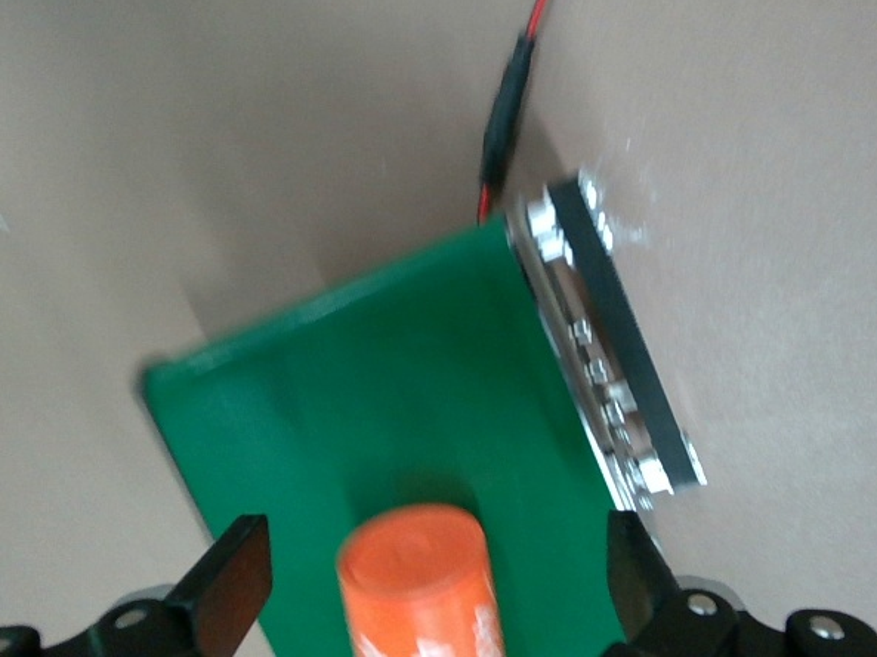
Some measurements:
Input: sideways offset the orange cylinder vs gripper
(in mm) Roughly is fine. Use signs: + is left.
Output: +8
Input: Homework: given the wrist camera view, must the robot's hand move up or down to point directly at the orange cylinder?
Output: down
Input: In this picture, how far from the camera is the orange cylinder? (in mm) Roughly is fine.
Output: 170
